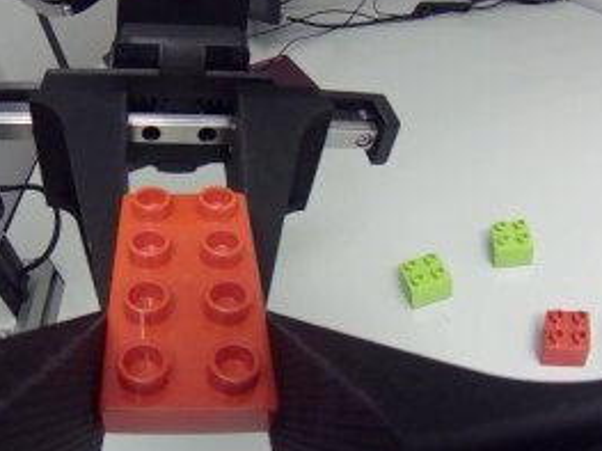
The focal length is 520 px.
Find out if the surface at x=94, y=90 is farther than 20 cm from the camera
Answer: Nope
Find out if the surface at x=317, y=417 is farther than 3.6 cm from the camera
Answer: Yep
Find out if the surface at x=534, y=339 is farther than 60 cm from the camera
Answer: Nope
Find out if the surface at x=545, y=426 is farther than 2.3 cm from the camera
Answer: Yep
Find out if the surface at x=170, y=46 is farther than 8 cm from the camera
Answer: Yep
